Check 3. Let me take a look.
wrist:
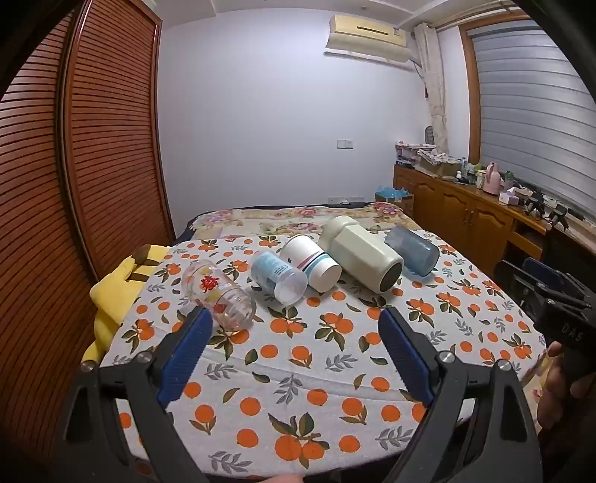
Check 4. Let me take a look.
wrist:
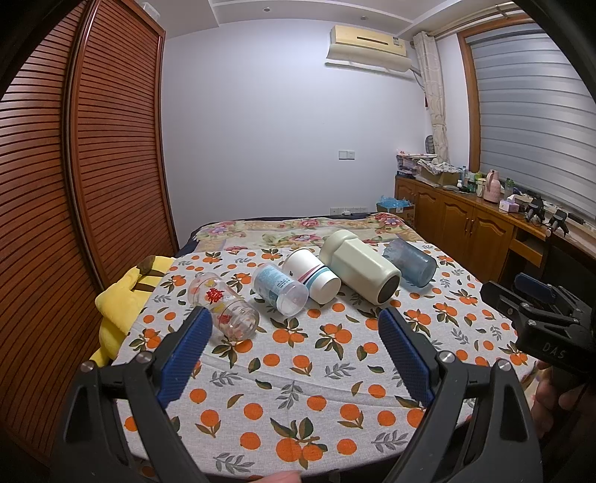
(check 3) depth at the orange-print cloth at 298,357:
242 mm
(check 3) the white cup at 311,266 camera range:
335 mm
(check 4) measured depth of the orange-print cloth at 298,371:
242 mm
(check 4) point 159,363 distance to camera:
66 mm
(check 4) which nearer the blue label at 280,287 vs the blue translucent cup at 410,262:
the blue label
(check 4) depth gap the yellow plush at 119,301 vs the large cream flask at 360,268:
85 mm
